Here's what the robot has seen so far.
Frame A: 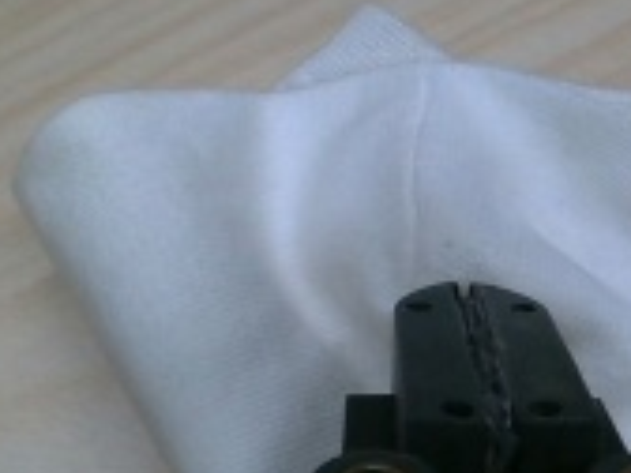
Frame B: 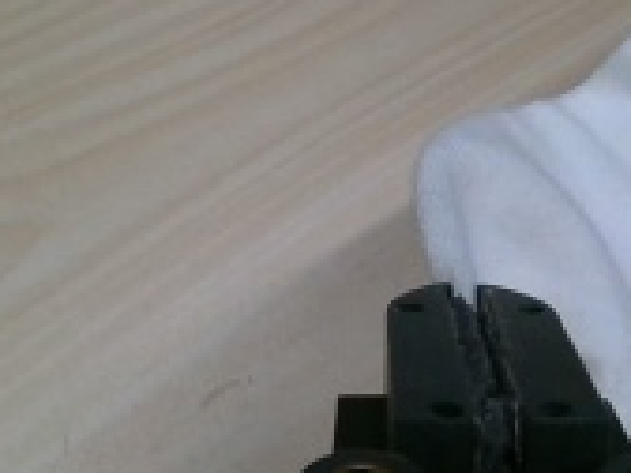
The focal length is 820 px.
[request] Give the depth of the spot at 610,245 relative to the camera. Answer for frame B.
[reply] Approximately 146 millimeters
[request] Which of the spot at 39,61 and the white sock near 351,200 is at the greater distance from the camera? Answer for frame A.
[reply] The spot at 39,61
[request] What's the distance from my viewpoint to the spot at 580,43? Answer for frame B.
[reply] Approximately 247 millimeters
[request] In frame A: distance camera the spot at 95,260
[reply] Approximately 95 millimeters
